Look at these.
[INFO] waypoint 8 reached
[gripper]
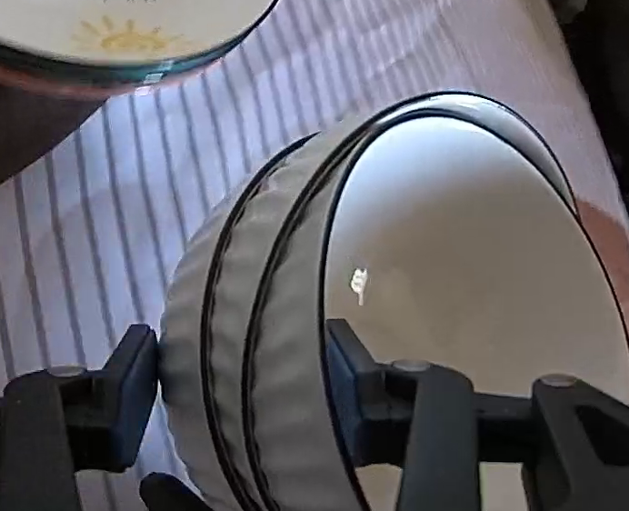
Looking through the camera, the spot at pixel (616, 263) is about 50.2 cm away.
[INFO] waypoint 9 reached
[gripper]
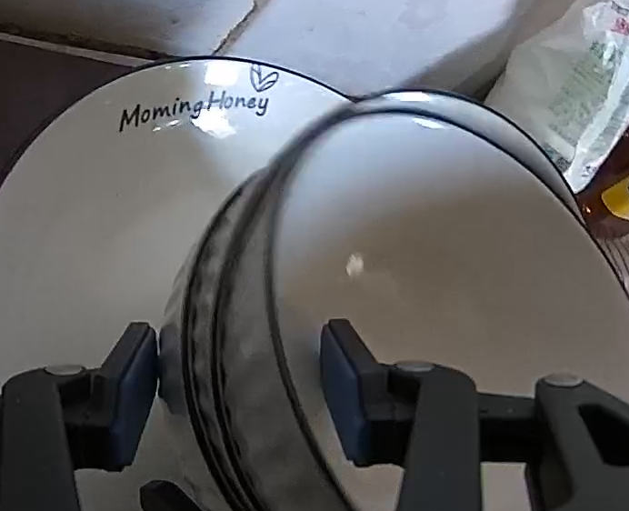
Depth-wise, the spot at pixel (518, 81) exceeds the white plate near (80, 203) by 13.8 cm.
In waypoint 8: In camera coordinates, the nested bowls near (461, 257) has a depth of 18.8 cm.
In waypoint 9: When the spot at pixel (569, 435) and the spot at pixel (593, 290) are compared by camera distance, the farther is the spot at pixel (593, 290).
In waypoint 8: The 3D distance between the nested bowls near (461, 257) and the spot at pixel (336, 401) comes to 9.2 cm.
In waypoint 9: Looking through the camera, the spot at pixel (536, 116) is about 32.7 cm away.
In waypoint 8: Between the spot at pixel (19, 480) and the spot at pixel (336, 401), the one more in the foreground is the spot at pixel (19, 480).
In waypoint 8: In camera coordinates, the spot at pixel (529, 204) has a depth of 18.3 cm.
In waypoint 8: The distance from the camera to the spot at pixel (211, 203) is 26.7 cm.
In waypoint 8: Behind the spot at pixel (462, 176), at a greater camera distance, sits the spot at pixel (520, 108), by 28.2 cm.
